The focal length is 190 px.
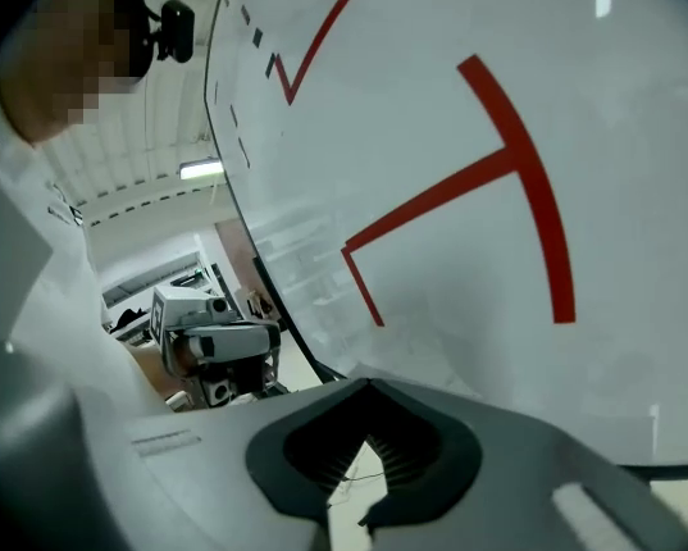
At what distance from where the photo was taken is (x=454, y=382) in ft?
0.412

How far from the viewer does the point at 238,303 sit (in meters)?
5.124

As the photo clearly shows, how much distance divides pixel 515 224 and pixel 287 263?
11.89 inches

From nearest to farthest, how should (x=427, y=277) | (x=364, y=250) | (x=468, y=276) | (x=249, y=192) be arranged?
1. (x=468, y=276)
2. (x=427, y=277)
3. (x=364, y=250)
4. (x=249, y=192)

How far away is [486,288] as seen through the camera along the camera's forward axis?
0.082 m

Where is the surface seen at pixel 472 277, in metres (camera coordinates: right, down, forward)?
(0.066, 0.001, 0.086)

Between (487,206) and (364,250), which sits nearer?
(487,206)

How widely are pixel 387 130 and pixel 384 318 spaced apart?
140 mm

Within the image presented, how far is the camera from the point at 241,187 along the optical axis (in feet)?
1.212

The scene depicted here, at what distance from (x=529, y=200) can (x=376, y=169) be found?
0.083 meters

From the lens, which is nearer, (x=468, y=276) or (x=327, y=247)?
(x=468, y=276)

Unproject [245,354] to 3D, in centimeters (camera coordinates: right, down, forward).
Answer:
(-9.1, 7.0, 16.2)

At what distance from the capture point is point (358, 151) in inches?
4.38

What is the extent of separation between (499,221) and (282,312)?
49.2 centimetres

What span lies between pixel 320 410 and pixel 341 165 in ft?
0.480

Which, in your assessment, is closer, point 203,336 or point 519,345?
point 519,345

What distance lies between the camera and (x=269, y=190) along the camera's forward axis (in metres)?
0.252

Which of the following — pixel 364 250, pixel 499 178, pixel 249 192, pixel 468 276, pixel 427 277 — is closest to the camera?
pixel 499 178

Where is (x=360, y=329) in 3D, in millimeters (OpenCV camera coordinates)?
(18, 61, 212)

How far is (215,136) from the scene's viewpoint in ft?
1.390

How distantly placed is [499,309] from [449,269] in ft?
0.113

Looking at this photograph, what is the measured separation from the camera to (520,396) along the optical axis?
8.0 centimetres

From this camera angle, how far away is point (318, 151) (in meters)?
0.141
